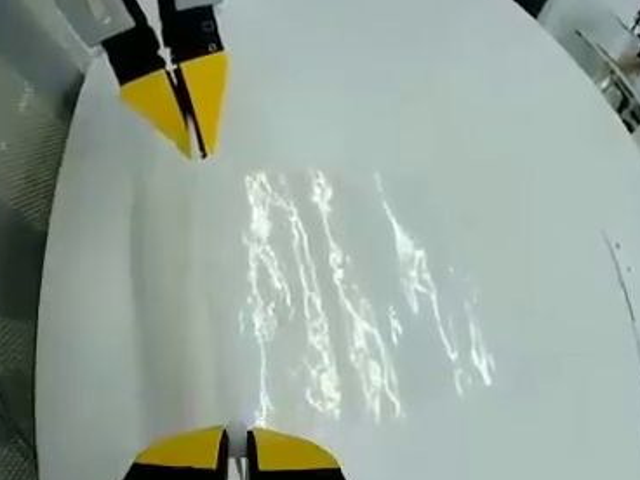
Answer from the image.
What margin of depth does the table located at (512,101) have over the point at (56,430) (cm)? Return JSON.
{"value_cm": 30.8}
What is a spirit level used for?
It is used to check whether a surface is level or upright.
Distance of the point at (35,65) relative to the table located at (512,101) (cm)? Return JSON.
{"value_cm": 55.0}
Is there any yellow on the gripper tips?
Yes, the gripper tips are partly yellow.
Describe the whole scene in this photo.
A pale white surface with a curved edge fills most of the view, with bright wavy streaks of reflected light near its middle. Gripper tips in yellow and black appear at the upper left and along the bottom. Grey textured material shows at the left edge, and some clutter is partly visible at the upper right.
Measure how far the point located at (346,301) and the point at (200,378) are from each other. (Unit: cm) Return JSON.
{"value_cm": 9.5}
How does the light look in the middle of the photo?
It shows up as bright, wavy streaks of glare.
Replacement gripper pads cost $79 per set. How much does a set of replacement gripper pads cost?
A set costs $79.
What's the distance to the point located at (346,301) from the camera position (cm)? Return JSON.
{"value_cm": 21.6}
